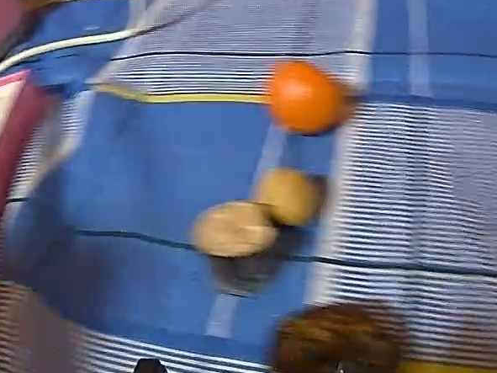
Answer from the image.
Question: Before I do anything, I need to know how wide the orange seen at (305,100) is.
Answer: about 40mm

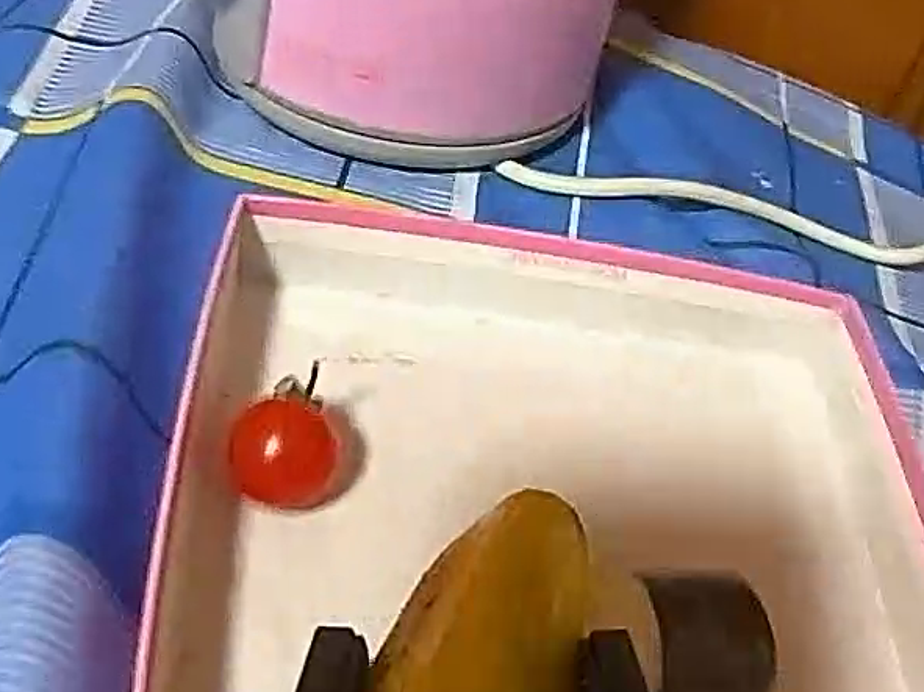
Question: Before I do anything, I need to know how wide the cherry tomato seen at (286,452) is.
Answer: about 24mm

